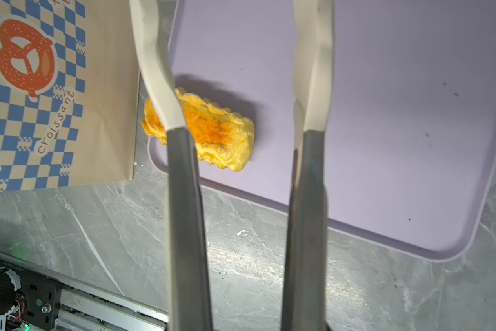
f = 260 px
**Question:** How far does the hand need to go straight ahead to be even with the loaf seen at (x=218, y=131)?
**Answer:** approx. 21.4 centimetres

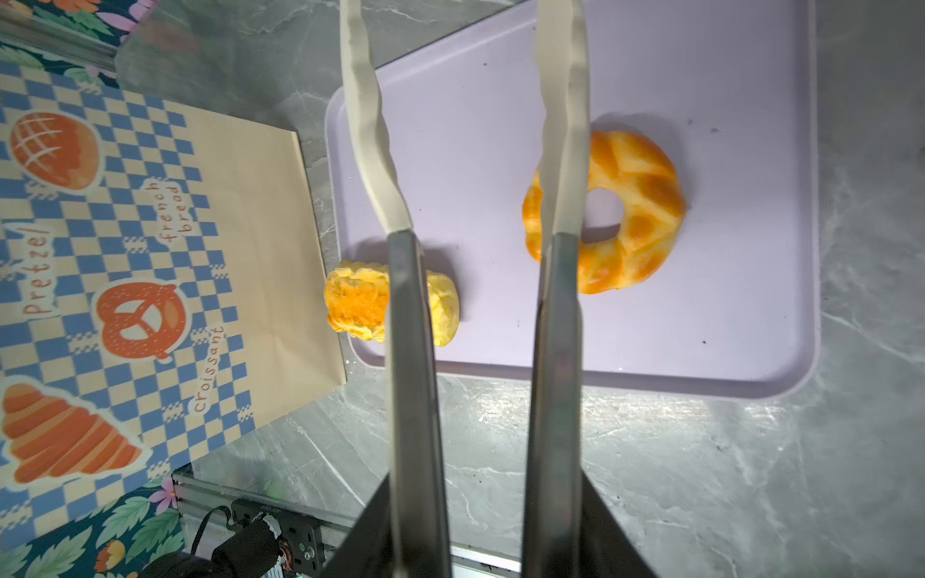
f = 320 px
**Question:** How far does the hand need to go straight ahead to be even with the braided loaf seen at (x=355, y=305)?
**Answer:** approx. 19.4 centimetres

